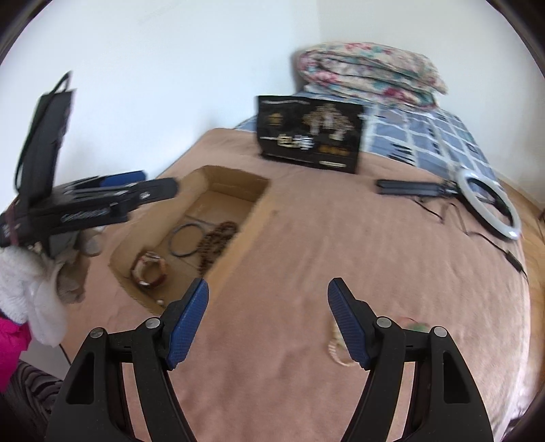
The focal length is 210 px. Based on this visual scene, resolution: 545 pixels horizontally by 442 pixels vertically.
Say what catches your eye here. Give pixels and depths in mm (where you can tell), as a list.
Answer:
- pale bead bracelet (335, 346)
- open cardboard box (234, 176): 363 mm

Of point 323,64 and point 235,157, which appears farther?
point 323,64

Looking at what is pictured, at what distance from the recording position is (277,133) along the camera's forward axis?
41.7cm

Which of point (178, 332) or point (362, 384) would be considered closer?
point (178, 332)

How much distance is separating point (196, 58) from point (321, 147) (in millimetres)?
453

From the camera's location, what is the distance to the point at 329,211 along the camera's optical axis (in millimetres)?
348

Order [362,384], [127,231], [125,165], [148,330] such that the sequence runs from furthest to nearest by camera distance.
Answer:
[125,165] → [127,231] → [362,384] → [148,330]

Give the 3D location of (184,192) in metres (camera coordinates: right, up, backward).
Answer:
(-0.157, 0.063, -0.369)

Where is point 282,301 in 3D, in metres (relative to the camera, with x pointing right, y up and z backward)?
(0.018, -0.096, -0.256)

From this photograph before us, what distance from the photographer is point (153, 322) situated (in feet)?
0.23

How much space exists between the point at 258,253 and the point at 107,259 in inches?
12.32

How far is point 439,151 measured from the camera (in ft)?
1.60

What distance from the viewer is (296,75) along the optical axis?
2.979ft

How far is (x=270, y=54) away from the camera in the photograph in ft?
2.22

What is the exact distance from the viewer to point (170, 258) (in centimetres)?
31.4

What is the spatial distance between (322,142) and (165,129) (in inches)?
15.84

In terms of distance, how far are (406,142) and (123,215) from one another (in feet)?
2.38

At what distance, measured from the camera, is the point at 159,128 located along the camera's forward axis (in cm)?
45.4
